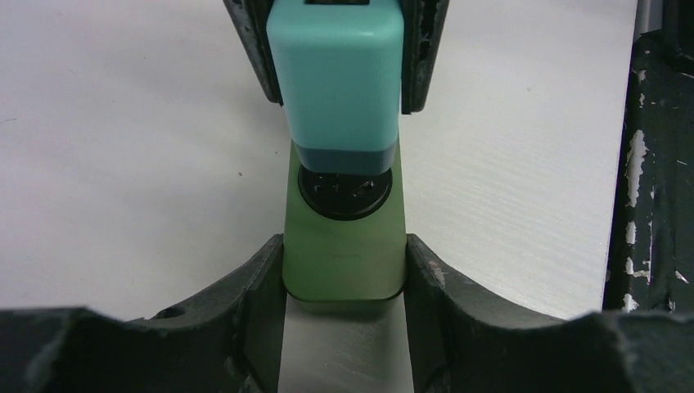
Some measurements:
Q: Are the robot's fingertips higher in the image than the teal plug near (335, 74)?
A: no
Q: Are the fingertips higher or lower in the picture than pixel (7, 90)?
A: lower
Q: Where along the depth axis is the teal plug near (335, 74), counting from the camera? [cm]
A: 6.8
